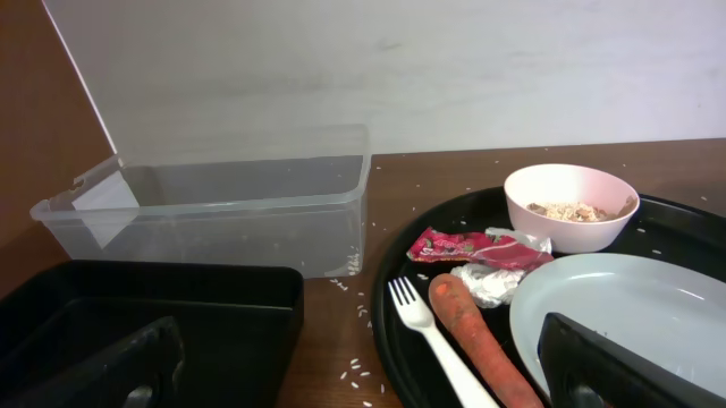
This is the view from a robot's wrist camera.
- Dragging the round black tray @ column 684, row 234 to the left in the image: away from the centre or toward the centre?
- toward the centre
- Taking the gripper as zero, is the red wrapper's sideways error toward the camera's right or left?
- right
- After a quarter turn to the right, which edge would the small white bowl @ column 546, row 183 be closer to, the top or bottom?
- bottom
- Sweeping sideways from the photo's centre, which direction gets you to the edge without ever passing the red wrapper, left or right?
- left
